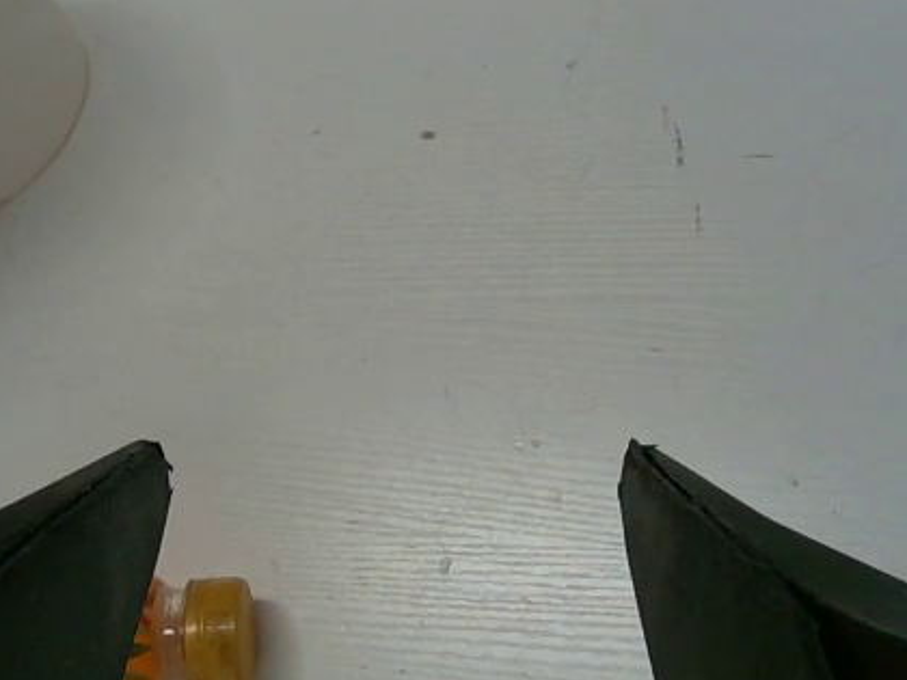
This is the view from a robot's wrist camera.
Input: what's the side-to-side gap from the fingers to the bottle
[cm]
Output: 6.9 cm to the left
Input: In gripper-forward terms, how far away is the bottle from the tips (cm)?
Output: about 2.3 cm
